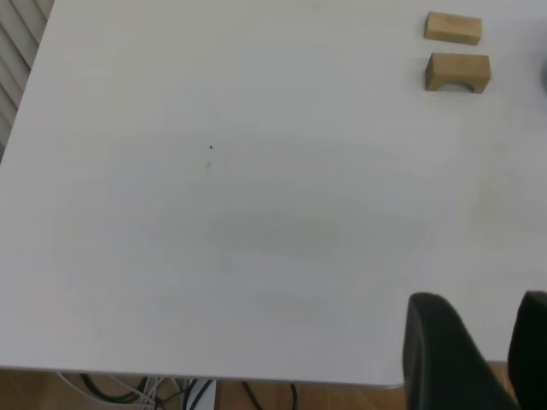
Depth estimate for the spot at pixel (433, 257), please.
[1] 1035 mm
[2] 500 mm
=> 2
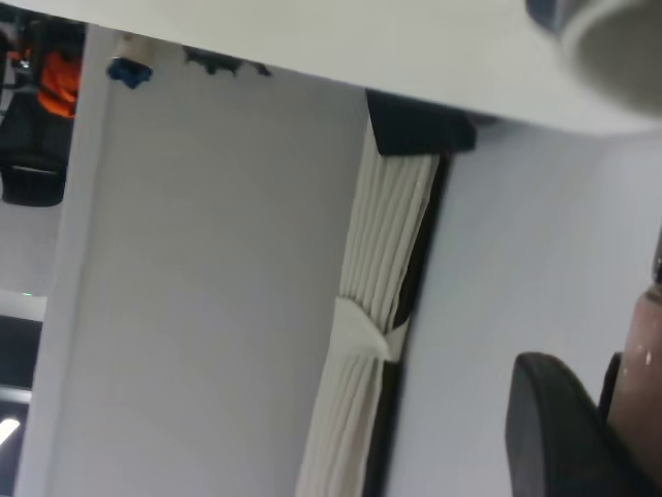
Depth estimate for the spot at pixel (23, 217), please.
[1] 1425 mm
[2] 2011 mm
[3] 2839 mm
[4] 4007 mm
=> 4
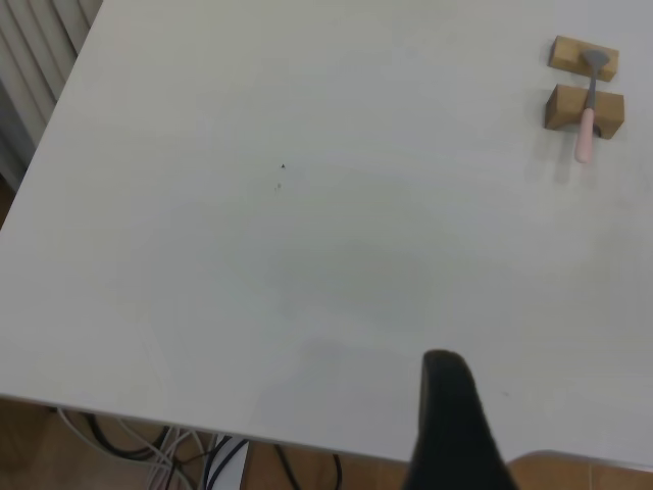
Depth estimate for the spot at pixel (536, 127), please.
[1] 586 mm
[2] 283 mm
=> 1
